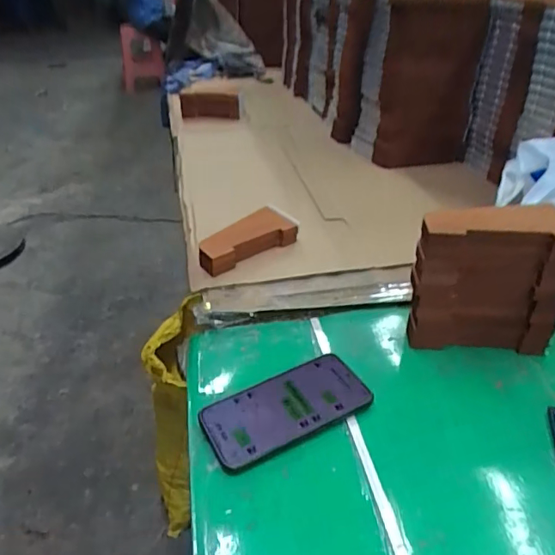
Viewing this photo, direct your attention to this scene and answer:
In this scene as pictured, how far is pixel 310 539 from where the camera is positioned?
378 millimetres

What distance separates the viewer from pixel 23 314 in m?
1.656

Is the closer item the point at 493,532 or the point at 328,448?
the point at 493,532

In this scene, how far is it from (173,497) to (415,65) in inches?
38.93

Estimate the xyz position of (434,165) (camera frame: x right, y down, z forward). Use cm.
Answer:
(33.5, -23.9, 103.4)

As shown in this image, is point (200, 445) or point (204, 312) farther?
point (204, 312)

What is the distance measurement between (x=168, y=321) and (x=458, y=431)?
0.723 meters

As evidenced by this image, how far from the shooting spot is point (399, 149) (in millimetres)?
1012

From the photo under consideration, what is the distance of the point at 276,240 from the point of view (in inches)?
28.46

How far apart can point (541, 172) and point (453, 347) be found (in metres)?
0.292

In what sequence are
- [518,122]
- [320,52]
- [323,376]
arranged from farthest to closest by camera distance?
1. [320,52]
2. [518,122]
3. [323,376]

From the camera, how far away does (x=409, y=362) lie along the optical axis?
0.552m

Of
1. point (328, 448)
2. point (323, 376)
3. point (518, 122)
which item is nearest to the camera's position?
point (328, 448)

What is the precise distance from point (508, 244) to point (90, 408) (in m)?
1.146

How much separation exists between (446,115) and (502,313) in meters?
0.548

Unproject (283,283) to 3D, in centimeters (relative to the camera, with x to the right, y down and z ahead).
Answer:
(0.9, 0.8, 66.9)

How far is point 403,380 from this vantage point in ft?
1.728

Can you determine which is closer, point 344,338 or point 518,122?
point 344,338

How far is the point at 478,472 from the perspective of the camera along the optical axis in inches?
16.75

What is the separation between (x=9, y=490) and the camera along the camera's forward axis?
1128mm

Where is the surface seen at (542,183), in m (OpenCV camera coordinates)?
(0.347, -0.123, 0.633)

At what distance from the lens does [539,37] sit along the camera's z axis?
75.7 cm

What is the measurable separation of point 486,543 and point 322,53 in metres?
1.222
